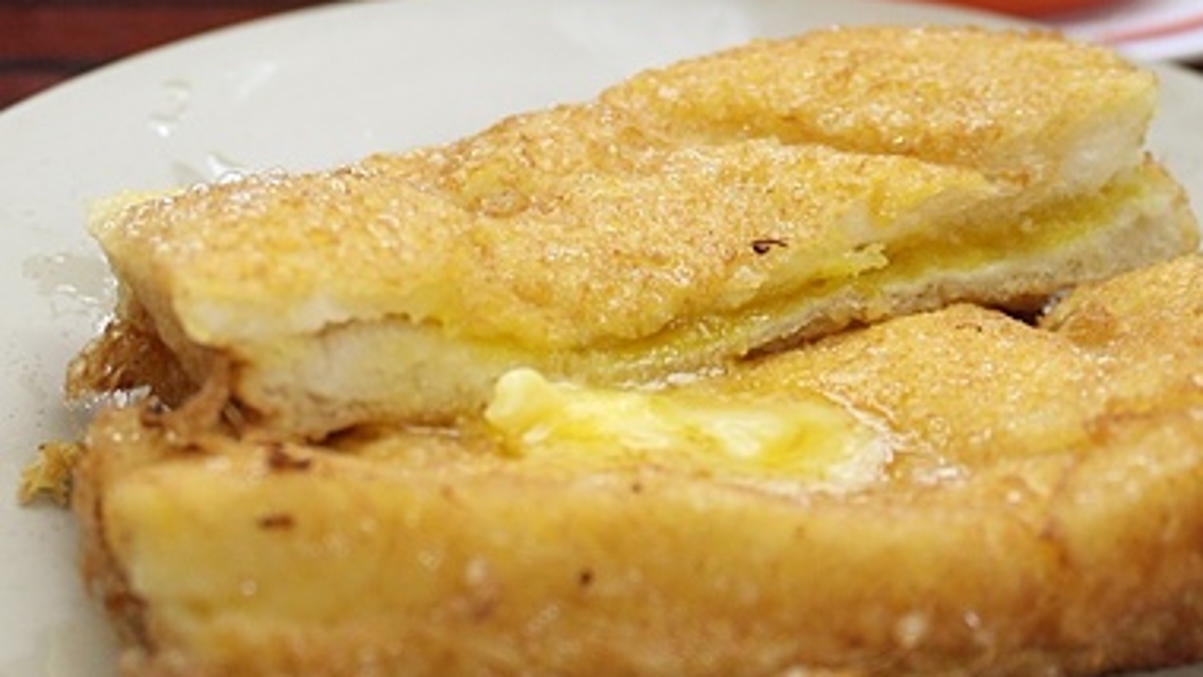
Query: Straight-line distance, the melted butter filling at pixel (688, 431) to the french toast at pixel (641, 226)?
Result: Close to 29 mm.
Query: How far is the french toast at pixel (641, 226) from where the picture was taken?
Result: Depth: 369 mm.
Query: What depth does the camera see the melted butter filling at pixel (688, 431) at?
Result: I'd say 347 mm.
